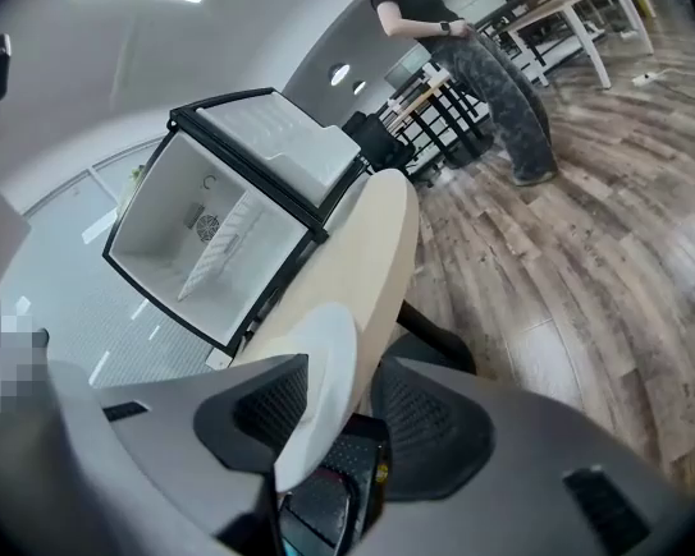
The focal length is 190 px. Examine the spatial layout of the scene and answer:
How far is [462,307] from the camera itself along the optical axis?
34.61 inches

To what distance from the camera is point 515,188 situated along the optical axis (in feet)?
3.020

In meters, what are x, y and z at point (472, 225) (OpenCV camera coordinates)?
(0.809, -0.329, 1.092)

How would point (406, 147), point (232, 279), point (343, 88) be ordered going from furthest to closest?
point (343, 88)
point (406, 147)
point (232, 279)

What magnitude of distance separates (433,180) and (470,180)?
1.912 feet

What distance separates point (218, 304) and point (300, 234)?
37.8 centimetres

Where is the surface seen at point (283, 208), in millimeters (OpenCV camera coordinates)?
(-152, -163, 429)

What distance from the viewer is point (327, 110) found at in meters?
2.348

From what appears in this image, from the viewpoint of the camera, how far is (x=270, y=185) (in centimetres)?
37.8

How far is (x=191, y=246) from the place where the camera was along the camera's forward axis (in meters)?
0.554

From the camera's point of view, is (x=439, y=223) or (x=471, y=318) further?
(x=439, y=223)

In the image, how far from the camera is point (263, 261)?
2.079 ft

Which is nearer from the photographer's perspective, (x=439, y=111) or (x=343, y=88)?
(x=439, y=111)

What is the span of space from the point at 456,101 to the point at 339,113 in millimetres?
1806

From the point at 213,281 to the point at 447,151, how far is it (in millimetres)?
2443

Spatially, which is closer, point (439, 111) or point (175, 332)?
point (175, 332)

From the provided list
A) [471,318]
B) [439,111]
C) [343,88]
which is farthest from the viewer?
[343,88]

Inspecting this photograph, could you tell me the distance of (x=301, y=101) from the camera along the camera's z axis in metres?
2.170

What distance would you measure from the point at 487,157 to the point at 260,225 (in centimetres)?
188.2

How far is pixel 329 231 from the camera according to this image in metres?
0.459

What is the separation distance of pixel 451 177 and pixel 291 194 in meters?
1.852

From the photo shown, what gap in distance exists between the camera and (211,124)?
11.92 inches

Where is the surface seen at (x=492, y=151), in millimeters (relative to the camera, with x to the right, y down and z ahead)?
(1289, -1102, 1273)
